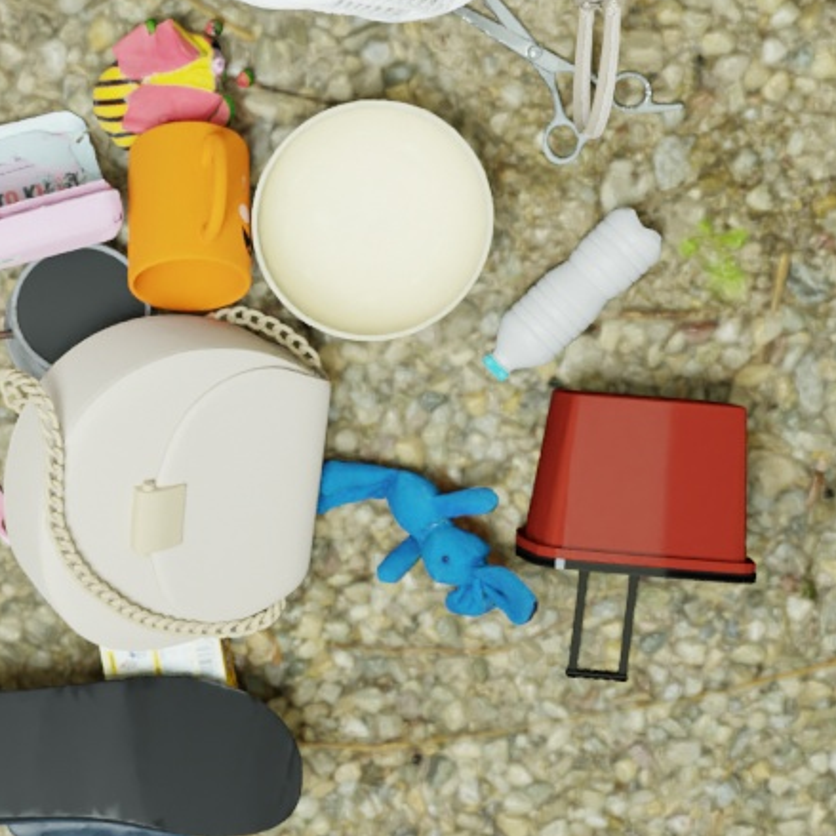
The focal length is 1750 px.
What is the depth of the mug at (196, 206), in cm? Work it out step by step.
Edge pixels: (189, 122), (188, 312)
Actual span ~ 12.0 cm
Span in pixels = sqrt((189 - 188)**2 + (312 - 122)**2) = 190 px
Distance = focal length * actual span / span in pixels = 1750 * 12.0 / 190 = 110.5 cm
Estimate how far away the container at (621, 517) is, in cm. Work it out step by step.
Edge pixels: (621, 393), (621, 681)
Actual span ~ 18.9 cm
Span in pixels = 681 - 393 = 288 px
Distance = focal length * actual span / span in pixels = 1750 * 18.9 / 288 = 114.8 cm
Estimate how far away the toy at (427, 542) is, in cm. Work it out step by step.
Edge pixels: (324, 464), (530, 619)
Actual span ~ 17.4 cm
Span in pixels = sqrt((530 - 324)**2 + (619 - 464)**2) = 258 px
Distance = focal length * actual span / span in pixels = 1750 * 17.4 / 258 = 118.0 cm
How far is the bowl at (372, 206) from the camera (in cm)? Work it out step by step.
Edge pixels: (250, 220), (494, 220)
Actual span ~ 15.7 cm
Span in pixels = 494 - 250 = 244 px
Distance = focal length * actual span / span in pixels = 1750 * 15.7 / 244 = 112.6 cm
